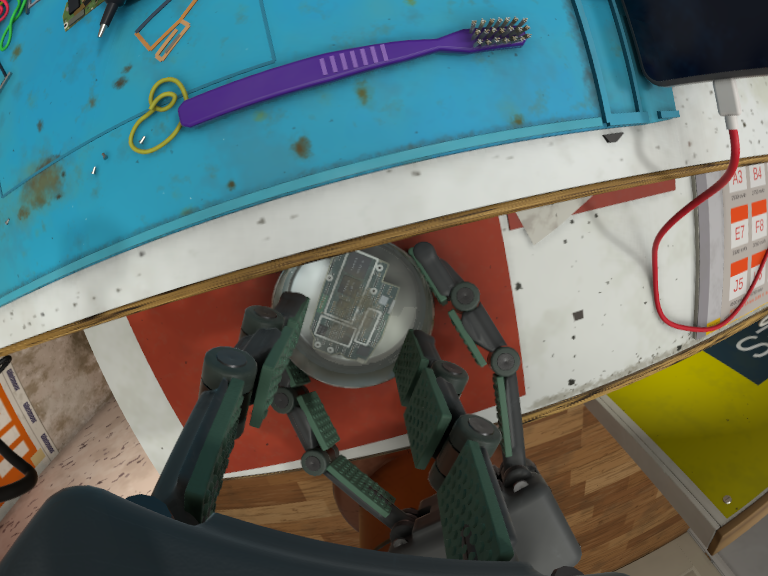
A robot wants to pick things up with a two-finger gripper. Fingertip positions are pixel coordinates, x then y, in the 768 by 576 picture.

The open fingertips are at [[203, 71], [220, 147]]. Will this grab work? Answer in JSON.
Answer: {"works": false, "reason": "off_balance"}

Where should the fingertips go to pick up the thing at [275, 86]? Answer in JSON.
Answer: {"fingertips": [[342, 26], [363, 104]]}

